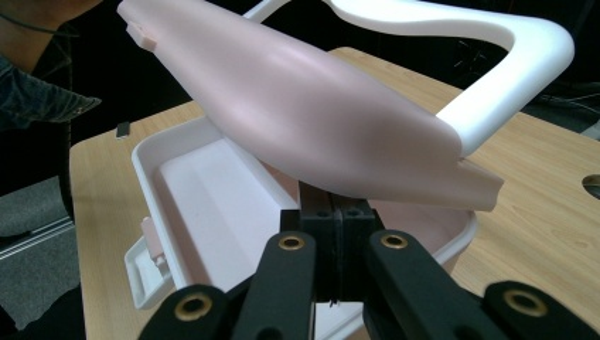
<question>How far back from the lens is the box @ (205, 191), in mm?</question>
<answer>236 millimeters from the camera.</answer>
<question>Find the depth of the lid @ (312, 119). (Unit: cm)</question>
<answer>7.0 centimeters or so.</answer>
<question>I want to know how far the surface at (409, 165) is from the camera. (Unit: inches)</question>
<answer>I'd estimate 3.3 inches.</answer>
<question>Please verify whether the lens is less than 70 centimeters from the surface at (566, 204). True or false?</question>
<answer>True.</answer>
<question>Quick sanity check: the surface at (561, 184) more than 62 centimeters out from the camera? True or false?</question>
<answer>False.</answer>
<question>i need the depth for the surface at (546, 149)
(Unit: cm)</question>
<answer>Looks like 39.4 centimeters.</answer>
